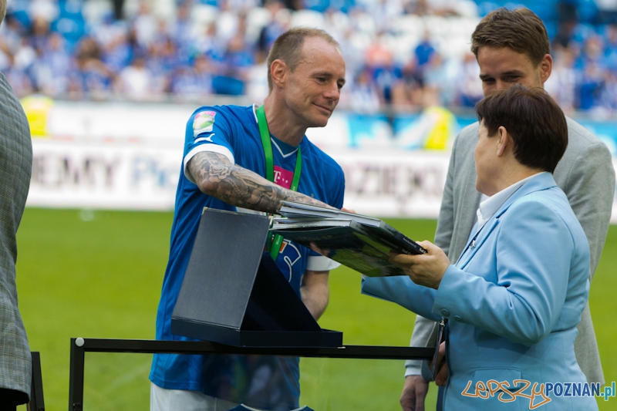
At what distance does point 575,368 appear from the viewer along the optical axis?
15.7 feet

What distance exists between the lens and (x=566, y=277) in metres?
4.55

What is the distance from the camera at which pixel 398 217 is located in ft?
106

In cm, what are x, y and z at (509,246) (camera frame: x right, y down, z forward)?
(56, 11, 461)

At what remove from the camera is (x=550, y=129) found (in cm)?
475

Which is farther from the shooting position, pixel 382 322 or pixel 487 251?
pixel 382 322

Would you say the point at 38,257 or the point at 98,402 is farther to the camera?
the point at 38,257

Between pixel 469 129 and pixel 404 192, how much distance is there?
83.0ft

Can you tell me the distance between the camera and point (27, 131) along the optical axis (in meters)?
4.74

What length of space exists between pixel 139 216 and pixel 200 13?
44.2 ft

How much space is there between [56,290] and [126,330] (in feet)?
14.3

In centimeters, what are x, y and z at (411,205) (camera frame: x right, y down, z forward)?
(201, 0, 3212)

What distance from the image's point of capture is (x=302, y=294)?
6.64 metres

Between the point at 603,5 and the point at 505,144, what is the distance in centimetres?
4709

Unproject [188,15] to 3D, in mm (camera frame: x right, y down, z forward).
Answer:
(-3171, -5017, 43531)

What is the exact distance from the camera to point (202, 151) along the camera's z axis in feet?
18.2

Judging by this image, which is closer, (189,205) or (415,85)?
(189,205)

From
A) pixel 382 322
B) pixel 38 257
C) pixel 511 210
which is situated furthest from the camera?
pixel 38 257

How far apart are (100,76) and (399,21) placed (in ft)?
33.1

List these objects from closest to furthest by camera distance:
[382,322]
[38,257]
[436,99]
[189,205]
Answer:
[189,205]
[382,322]
[38,257]
[436,99]

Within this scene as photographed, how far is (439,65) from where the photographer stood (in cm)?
4150

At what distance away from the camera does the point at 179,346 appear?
15.7 ft
